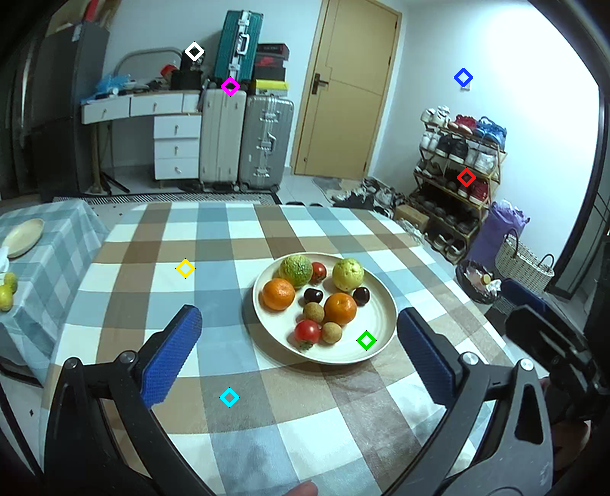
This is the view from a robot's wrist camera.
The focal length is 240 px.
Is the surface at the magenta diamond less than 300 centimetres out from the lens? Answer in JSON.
{"result": true}
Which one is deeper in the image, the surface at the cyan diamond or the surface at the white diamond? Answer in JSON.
{"result": "surface at the white diamond"}
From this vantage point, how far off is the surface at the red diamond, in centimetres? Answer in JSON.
{"result_cm": 126}
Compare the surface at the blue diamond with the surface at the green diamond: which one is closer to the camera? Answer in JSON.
{"result": "surface at the green diamond"}
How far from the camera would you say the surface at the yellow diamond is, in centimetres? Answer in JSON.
{"result_cm": 33}
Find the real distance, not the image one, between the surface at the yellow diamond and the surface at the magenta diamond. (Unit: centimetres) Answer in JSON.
{"result_cm": 155}
